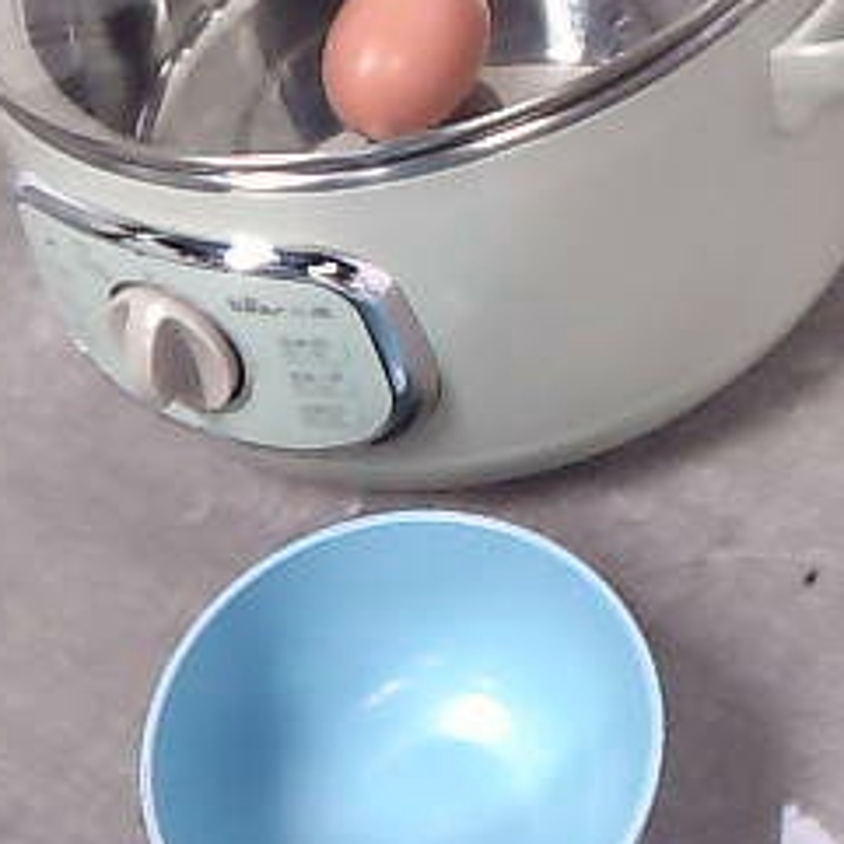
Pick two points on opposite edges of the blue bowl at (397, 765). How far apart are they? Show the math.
Real span ~ 12.2 cm
Edges: (141, 754), (660, 754)
Span in pixels = 660 - 141 = 519 px
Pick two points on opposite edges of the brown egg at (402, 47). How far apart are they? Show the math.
Real span ~ 4.5 cm
Edges: (323, 47), (485, 47)
Span in pixels = 485 - 323 = 162 px
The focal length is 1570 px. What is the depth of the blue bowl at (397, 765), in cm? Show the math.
Depth = focal length * real span / span in pixels = 1570 * 12.2 / 519 = 36.9 cm
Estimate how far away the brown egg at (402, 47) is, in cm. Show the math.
Depth = focal length * real span / span in pixels = 1570 * 4.5 / 162 = 43.6 cm
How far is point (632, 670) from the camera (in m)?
0.352
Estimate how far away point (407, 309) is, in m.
0.369
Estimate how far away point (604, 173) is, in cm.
34.6
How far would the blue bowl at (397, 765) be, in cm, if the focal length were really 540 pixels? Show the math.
Depth = focal length * real span / span in pixels = 540 * 12.2 / 519 = 12.7 cm
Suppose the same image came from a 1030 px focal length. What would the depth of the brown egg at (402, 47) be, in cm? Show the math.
Depth = focal length * real span / span in pixels = 1030 * 4.5 / 162 = 28.6 cm
